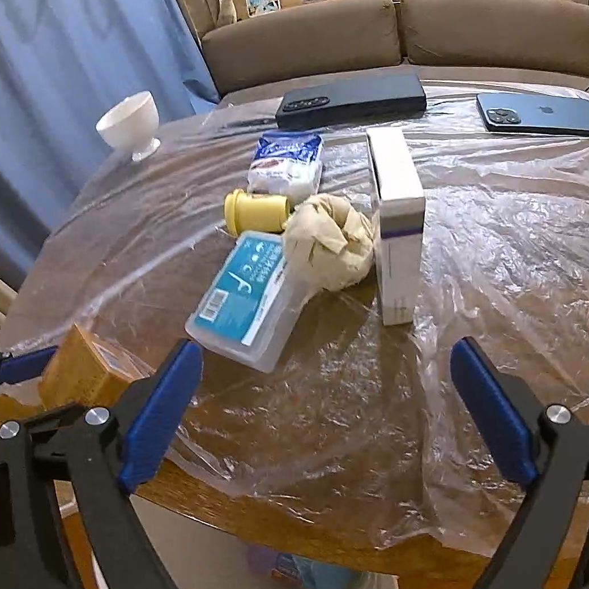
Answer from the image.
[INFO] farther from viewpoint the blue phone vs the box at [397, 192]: The blue phone
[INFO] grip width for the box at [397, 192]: 1.8 centimeters
